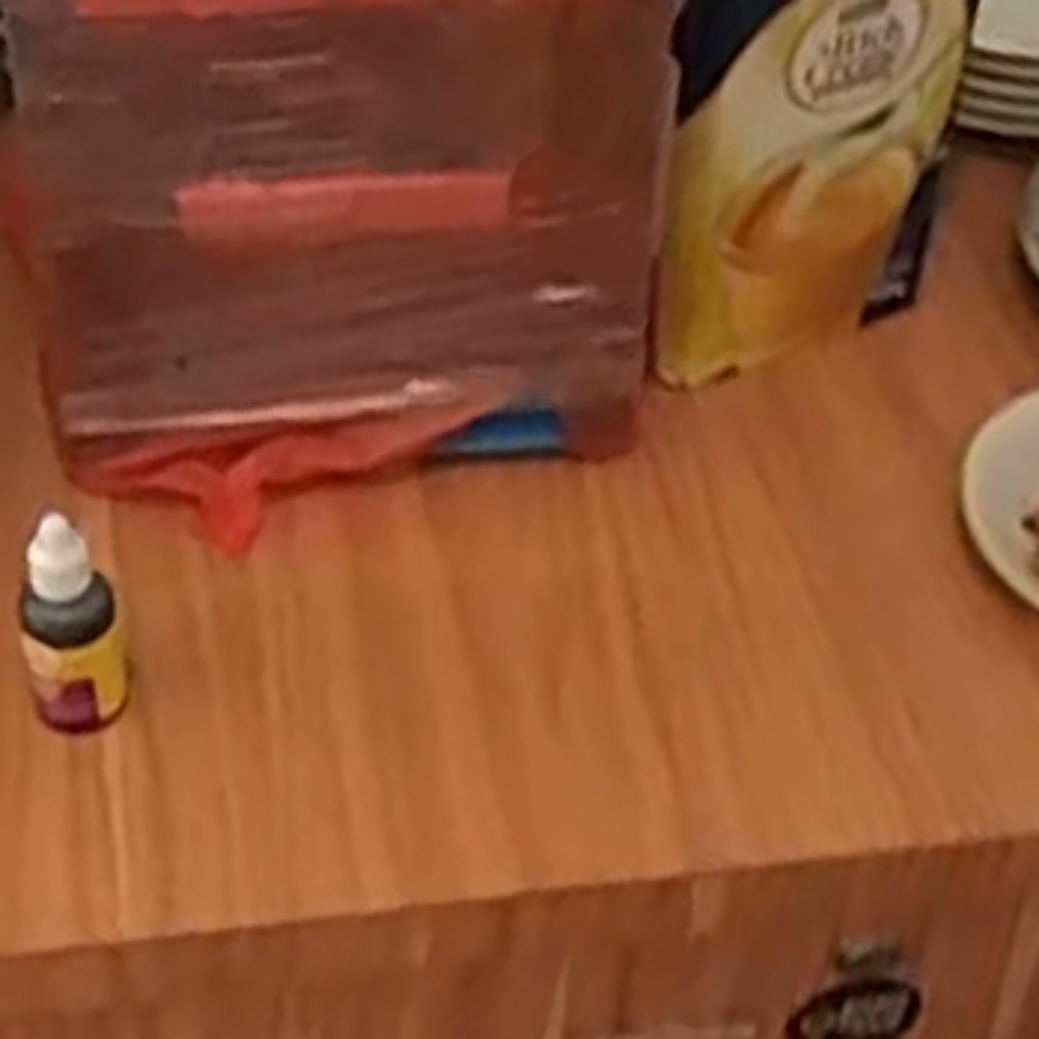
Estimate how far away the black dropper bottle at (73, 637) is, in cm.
61.5
